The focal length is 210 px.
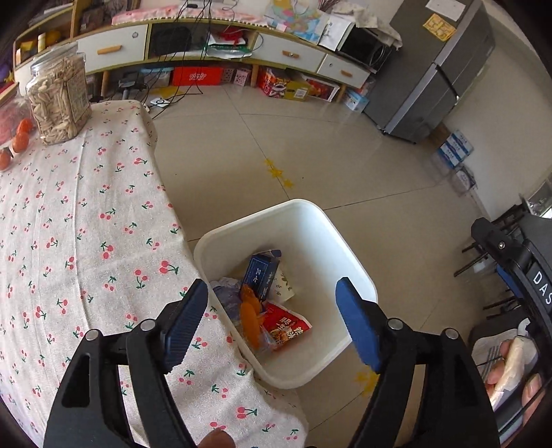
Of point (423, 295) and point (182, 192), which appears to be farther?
point (423, 295)

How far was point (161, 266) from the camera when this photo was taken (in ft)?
0.57

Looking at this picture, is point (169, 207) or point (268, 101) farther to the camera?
point (268, 101)

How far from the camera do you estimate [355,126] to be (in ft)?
4.22

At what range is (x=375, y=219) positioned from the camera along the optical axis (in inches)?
31.93

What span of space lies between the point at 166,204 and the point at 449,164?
360.0 cm

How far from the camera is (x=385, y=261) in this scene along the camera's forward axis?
712mm

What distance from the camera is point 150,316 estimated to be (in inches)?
5.76

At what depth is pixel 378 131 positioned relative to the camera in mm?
1437

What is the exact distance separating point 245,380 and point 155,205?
0.19 metres

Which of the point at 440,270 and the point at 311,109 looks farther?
the point at 311,109

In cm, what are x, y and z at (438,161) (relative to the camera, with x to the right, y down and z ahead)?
(207.3, -83.3, 195.4)

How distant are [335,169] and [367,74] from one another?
3.452 feet

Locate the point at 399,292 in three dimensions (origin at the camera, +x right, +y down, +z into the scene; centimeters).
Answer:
(47.1, 23.8, 66.0)

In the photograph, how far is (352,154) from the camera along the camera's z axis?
3.384ft

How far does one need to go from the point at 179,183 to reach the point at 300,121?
2.473ft

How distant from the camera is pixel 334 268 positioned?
35.0cm
